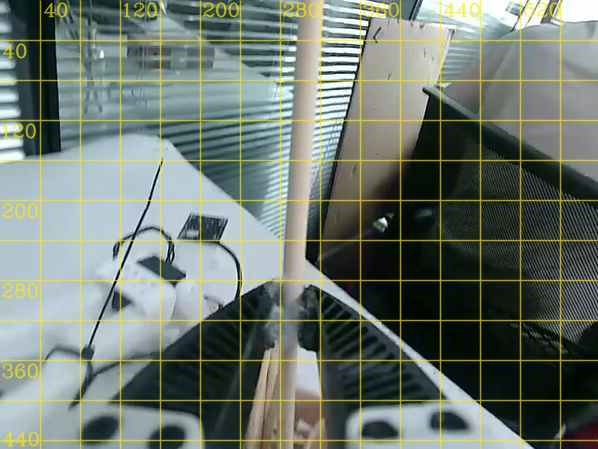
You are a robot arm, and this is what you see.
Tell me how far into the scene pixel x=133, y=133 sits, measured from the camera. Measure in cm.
76.0 cm
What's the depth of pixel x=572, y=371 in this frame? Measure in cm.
61.0 cm
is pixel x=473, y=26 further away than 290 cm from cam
no
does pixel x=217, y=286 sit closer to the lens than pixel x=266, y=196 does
yes
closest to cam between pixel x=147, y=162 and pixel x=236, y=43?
pixel x=147, y=162
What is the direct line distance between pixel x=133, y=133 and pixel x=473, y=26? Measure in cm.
120.7 cm
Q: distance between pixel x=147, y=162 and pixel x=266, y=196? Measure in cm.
47.2 cm
